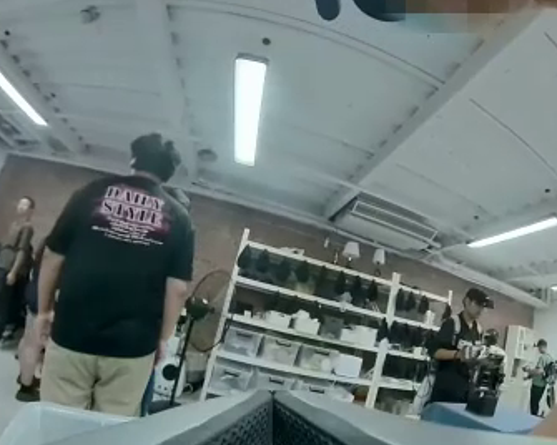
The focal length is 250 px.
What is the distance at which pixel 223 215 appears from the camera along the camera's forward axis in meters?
3.474

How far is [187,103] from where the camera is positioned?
7.869ft

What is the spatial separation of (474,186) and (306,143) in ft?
6.101

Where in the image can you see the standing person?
(120, 284)

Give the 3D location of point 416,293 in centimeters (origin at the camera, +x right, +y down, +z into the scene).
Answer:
(179.6, 86.4, 293.9)

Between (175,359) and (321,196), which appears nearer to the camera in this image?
(175,359)

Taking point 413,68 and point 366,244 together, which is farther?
point 366,244

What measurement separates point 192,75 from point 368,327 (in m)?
3.211

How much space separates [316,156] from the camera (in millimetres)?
2781

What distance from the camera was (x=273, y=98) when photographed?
2145 mm

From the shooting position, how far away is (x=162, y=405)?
173.7 cm

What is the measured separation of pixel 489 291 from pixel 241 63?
17.464 ft

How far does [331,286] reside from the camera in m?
2.854

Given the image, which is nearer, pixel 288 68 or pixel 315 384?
pixel 288 68

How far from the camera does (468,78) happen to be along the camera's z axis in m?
1.294

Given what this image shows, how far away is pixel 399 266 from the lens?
3654 millimetres

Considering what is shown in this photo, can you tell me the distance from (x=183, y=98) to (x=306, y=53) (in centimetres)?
126.2

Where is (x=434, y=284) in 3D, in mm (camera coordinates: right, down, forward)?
(2568, 943, 3662)
